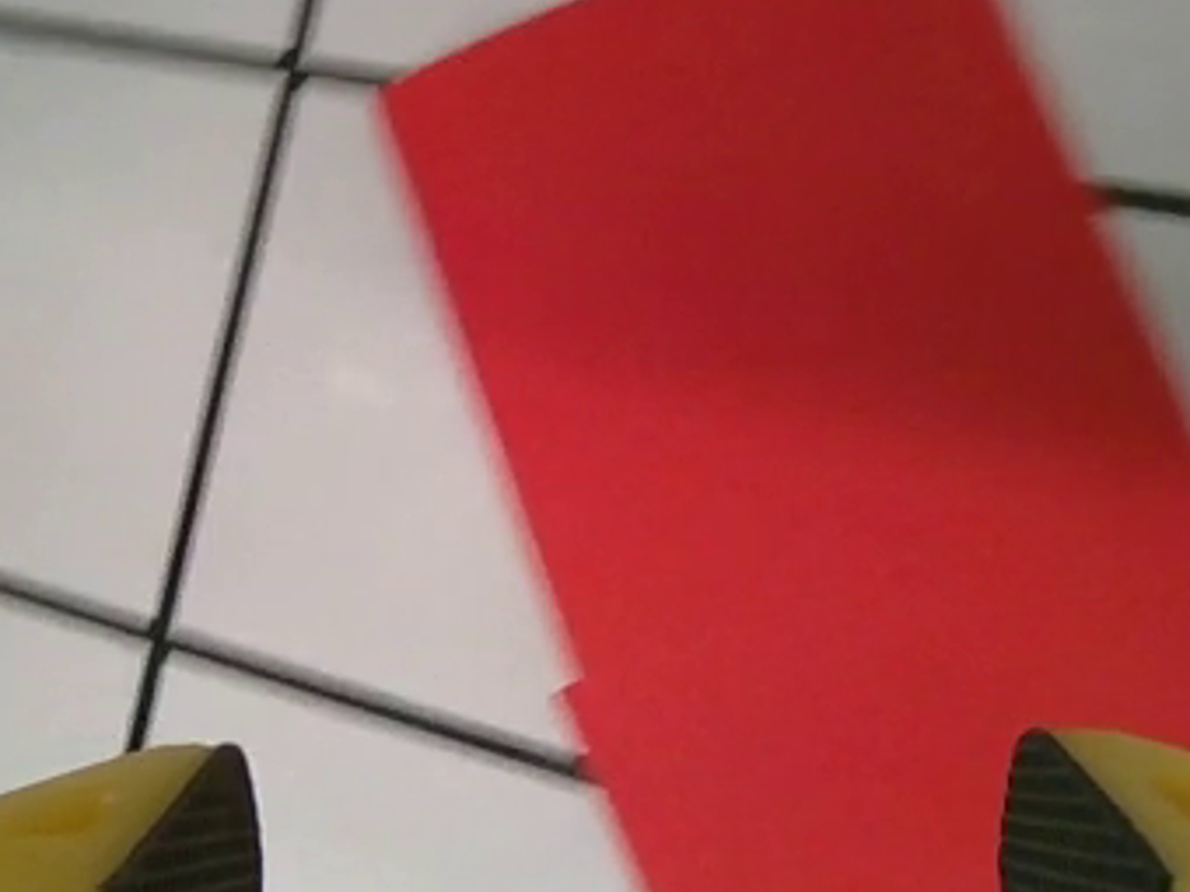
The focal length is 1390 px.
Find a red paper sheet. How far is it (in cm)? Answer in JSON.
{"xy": [869, 498], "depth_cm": 20.1}
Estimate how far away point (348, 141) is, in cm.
23.5
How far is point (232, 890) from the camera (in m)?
0.09
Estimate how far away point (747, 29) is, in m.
0.21
